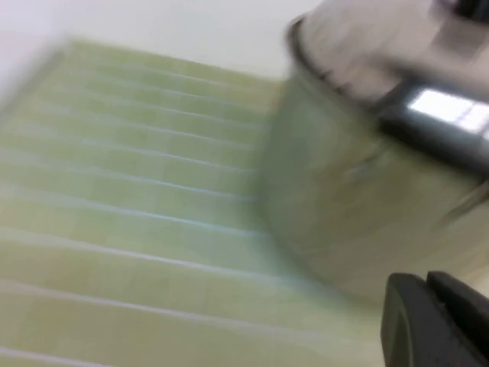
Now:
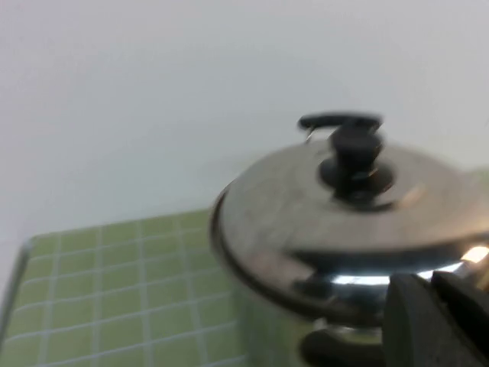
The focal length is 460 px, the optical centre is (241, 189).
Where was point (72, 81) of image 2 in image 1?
out of view
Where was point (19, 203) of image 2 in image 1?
out of view
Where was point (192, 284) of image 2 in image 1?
[222, 128]
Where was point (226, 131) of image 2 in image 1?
out of view
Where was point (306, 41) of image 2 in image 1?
out of view
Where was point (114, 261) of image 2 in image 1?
[150, 83]
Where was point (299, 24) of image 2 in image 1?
out of view
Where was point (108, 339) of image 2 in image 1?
[127, 138]
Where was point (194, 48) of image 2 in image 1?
out of view
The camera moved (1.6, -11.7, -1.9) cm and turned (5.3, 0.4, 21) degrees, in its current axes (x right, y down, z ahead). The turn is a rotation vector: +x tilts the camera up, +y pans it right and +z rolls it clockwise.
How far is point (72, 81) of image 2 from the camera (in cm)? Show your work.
Same point in image 1: out of view, so can't triangulate
Estimated depth ≈ 49.1 cm
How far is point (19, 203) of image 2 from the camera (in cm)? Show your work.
Same point in image 1: out of view, so can't triangulate
Estimated depth ≈ 56.2 cm
